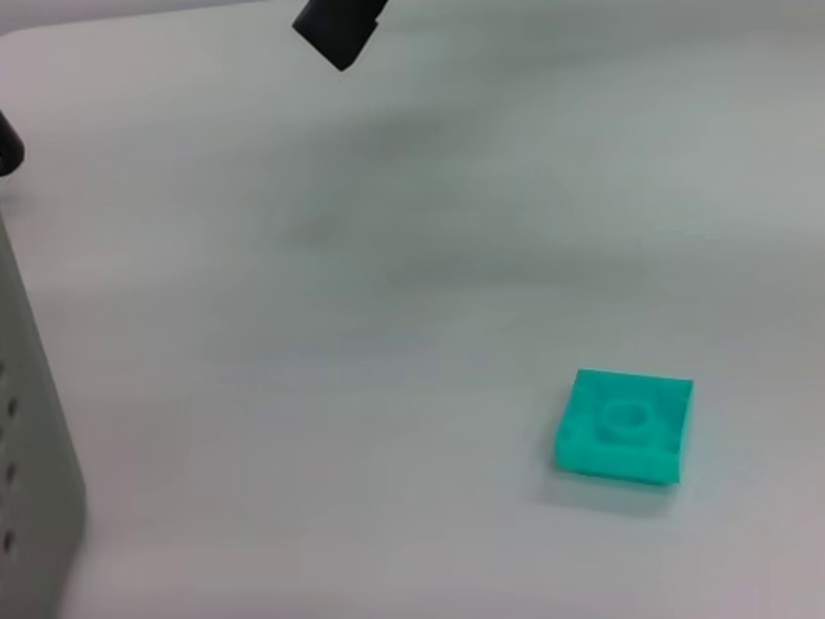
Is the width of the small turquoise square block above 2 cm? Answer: Yes
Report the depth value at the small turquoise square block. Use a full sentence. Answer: The small turquoise square block lies at roughly 27 cm from the camera.
